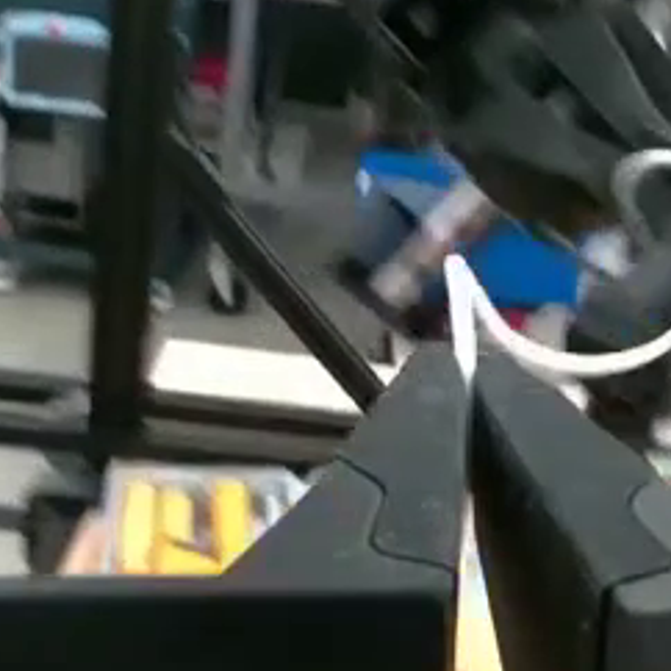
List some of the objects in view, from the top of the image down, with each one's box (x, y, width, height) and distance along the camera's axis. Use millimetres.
1. red storage bin: [191, 55, 36, 39]; 2498 mm
2. yellow object: [211, 480, 44, 88]; 554 mm
3. yellow object: [116, 482, 42, 92]; 530 mm

